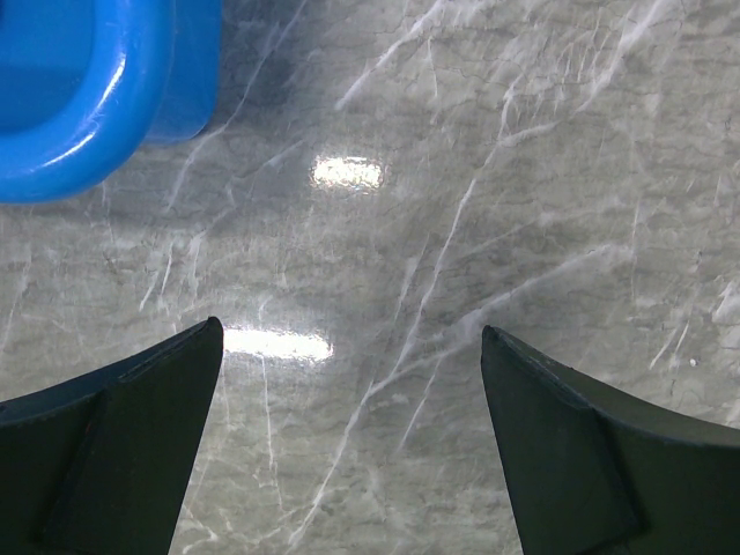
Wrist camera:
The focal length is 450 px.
- Distance of the spot at (x=353, y=198) from the lens?
- 23.3 cm
- How far back from the spot at (x=585, y=434) is the spot at (x=622, y=312) along the optical axis?
- 15.9 cm
- Is the spot at (x=626, y=190) less than 10 cm out from the lens?
- No
